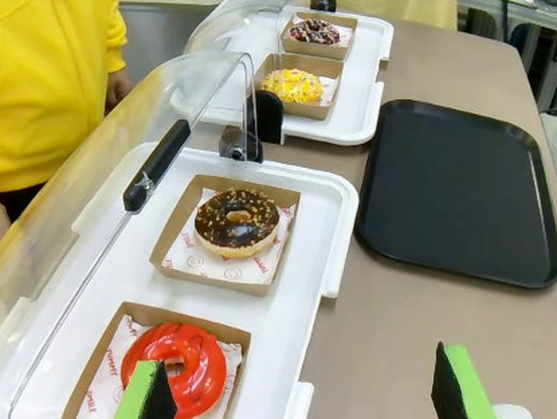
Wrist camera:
### Of point <328, 387> and point <473, 214>, is the latter farther from the camera?
A) No
B) Yes
B)

### Report the depth value at point <261, 97>.
A) 27.6 cm
B) 64.6 cm
C) 42.3 cm
D) 18.1 cm
B)

### I want to know how far point <490, 8> is from the camera.
A) 169.6 cm
B) 269.1 cm
C) 427.1 cm
D) 677.7 cm
A)

### What distance separates point <216, 375> from the camera?
A) 62.8 cm
B) 101.8 cm
C) 38.8 cm
C)

### Estimate the depth separation of point <411, 34> relative to point <356, 138>.
A) 23.7 cm
B) 33.5 cm
B)

